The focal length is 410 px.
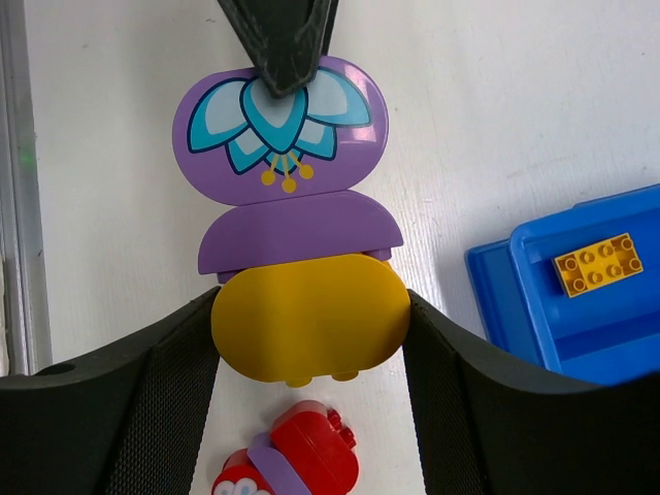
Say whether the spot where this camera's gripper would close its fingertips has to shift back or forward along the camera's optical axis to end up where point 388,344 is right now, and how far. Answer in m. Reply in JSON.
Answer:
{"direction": "back", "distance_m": 0.023}

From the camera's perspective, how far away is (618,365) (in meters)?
0.262

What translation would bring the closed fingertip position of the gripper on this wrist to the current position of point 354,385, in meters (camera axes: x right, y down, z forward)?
(0.025, 0.084, 0.160)

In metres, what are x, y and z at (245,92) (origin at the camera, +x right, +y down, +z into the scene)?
(-0.024, -0.045, 0.113)

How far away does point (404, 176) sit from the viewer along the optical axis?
33.0 centimetres

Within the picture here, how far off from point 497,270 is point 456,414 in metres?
0.221

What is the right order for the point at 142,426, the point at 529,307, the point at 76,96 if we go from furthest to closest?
1. the point at 76,96
2. the point at 529,307
3. the point at 142,426

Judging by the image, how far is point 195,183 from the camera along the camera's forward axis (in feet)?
0.384

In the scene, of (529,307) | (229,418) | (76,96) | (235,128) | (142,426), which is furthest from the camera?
(76,96)

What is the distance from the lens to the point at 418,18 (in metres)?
0.346

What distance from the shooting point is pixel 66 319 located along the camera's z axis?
12.10 inches

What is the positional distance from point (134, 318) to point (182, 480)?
23.3 centimetres

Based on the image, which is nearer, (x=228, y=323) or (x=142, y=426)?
(x=142, y=426)

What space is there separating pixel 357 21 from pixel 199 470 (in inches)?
15.11

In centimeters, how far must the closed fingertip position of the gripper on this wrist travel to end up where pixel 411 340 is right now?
4.1

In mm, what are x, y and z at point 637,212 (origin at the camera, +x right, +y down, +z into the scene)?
(191, -25, 248)

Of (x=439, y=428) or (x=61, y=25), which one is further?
(x=61, y=25)

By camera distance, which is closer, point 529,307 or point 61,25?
point 529,307

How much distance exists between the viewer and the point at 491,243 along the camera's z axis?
31.0 centimetres

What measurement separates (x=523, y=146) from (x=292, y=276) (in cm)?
29.3

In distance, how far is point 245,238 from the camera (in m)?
0.120

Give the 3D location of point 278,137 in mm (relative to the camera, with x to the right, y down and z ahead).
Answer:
(-15, -33, 115)

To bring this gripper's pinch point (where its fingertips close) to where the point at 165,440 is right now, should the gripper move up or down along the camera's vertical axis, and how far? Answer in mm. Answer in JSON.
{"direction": "down", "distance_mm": 28}

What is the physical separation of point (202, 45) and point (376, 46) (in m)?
0.147

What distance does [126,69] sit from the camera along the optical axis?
331 mm

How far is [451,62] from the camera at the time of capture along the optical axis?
0.343 metres

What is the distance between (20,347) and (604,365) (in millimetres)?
417
